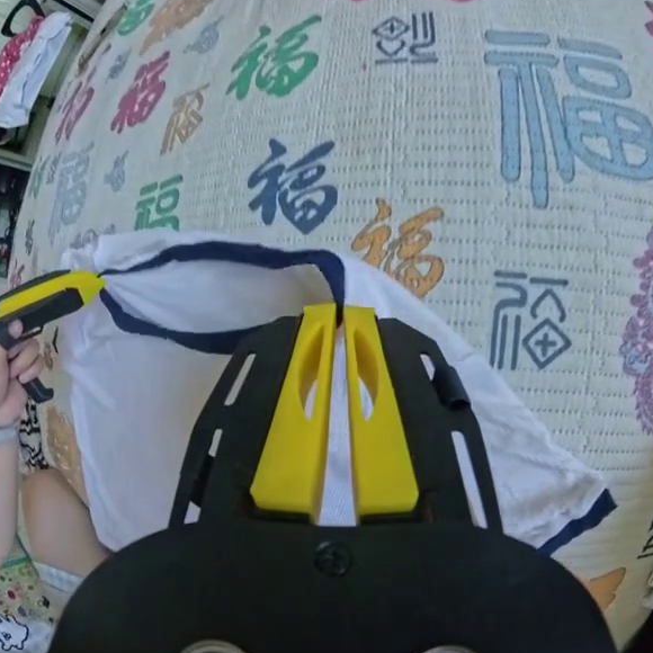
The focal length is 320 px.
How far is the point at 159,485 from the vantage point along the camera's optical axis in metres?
0.321

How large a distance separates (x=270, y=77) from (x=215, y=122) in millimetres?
73

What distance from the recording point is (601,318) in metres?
0.163

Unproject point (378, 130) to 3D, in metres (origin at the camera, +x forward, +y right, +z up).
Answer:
(0.213, 0.040, 0.150)

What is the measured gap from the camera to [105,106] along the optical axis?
381 millimetres

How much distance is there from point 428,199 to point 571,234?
0.339 ft

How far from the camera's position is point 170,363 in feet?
0.982

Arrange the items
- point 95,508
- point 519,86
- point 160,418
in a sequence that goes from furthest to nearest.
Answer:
point 95,508, point 160,418, point 519,86

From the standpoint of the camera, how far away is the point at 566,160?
0.165 metres

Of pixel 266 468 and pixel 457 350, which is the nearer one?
pixel 266 468

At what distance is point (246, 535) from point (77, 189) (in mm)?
594

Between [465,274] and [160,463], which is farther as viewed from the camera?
[160,463]

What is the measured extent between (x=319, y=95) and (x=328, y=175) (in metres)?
0.082

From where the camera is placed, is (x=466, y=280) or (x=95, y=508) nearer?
(x=466, y=280)

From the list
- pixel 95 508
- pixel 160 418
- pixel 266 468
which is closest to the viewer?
pixel 266 468

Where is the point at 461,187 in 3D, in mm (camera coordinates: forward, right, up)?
(194, 93, 96)

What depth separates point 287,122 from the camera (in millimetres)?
241

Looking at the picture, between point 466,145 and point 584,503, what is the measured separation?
278mm

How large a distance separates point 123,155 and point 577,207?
0.510 m

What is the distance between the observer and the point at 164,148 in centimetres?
30.9

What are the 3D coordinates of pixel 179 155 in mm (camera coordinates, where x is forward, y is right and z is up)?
(297, -163, 186)

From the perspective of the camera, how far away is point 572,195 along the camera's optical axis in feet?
0.544

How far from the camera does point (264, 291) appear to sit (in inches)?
9.98
